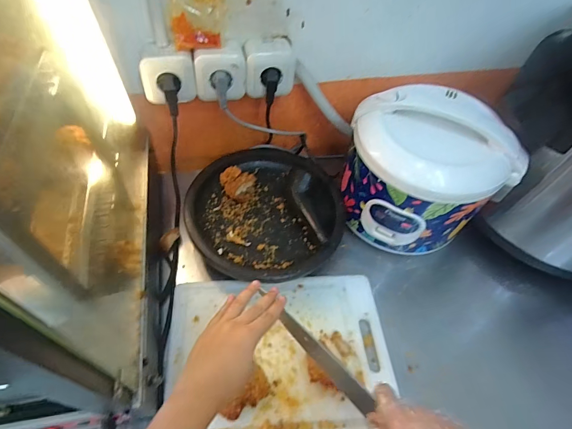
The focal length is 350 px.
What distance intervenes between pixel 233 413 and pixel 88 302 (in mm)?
266

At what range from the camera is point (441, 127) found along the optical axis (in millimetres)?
576

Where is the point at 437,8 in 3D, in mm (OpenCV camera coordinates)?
(248, -340, 589)

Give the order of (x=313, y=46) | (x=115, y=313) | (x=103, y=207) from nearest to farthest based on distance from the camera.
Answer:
1. (x=115, y=313)
2. (x=103, y=207)
3. (x=313, y=46)

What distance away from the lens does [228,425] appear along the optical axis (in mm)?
484

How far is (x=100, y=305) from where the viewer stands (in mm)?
353

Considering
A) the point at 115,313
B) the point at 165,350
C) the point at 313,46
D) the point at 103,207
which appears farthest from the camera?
the point at 313,46

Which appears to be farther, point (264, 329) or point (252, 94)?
point (252, 94)

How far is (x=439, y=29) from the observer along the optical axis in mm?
613

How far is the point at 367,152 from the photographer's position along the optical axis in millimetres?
559

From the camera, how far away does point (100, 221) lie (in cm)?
41.8

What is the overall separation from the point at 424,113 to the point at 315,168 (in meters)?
0.23

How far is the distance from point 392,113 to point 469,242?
0.31 meters

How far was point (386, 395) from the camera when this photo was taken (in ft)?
1.18

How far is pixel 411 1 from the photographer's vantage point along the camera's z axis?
579 mm

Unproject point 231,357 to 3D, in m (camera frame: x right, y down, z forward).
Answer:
(-0.058, 0.150, 0.358)

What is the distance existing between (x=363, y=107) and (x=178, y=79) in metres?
0.30

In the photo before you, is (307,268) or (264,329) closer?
(264,329)

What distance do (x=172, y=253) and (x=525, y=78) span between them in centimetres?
63.5

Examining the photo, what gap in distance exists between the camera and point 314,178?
700 millimetres

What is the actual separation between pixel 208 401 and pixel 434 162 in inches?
18.85

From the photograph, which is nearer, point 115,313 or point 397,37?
point 115,313

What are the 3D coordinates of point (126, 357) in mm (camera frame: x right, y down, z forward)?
(-186, 166, 390)
